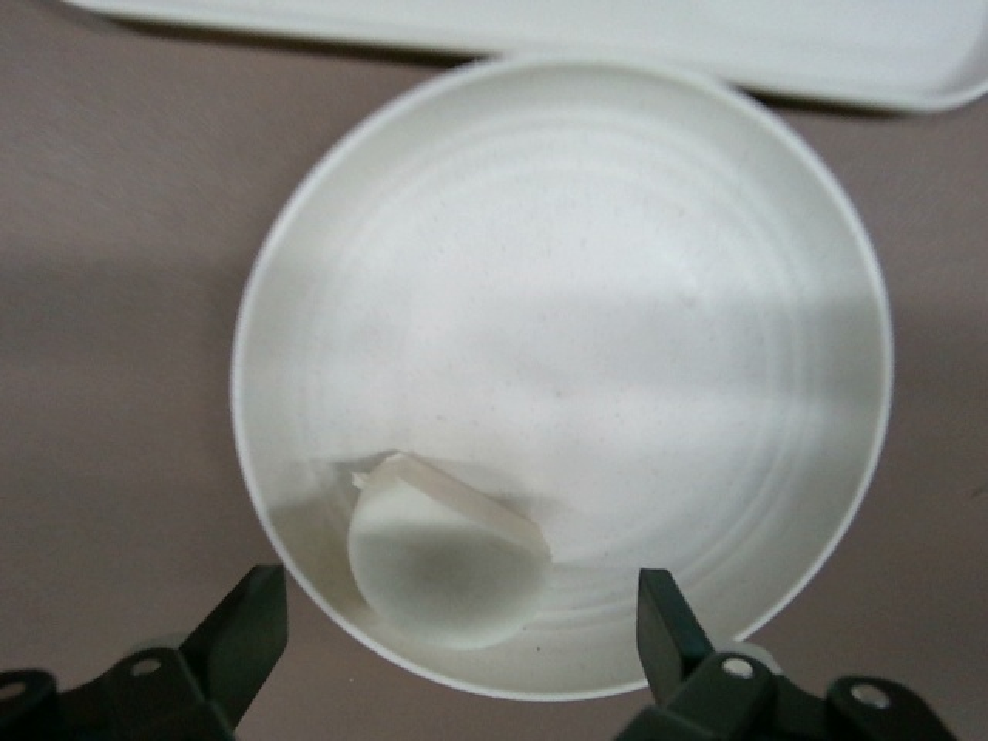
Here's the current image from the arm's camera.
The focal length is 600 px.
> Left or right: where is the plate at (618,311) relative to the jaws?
right
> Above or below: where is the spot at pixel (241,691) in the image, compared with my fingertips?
below
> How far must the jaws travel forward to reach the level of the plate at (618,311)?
39 millimetres
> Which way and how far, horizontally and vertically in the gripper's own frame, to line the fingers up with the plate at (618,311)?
right 49 millimetres, then up 81 millimetres
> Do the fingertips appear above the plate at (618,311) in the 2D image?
no
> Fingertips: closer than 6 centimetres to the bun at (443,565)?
yes
